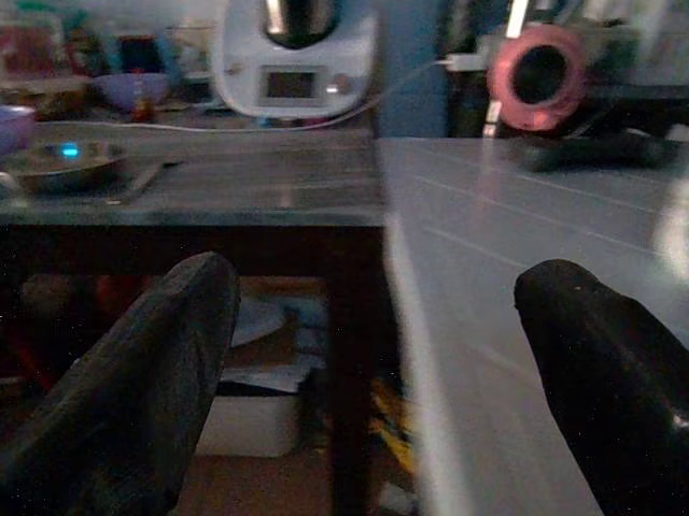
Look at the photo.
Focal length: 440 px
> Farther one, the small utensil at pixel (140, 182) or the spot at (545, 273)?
The small utensil at pixel (140, 182), it's more distant.
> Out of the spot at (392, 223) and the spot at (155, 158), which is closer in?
The closer one is the spot at (392, 223).
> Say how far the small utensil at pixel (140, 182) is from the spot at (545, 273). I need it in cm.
That's roughly 50.4 cm.
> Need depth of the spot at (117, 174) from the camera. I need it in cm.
52.4 cm, roughly.
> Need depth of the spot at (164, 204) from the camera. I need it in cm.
45.4 cm from the camera.
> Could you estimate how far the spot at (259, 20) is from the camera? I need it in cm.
It's 72.9 cm away.
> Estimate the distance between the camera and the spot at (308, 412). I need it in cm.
That's 91.5 cm.
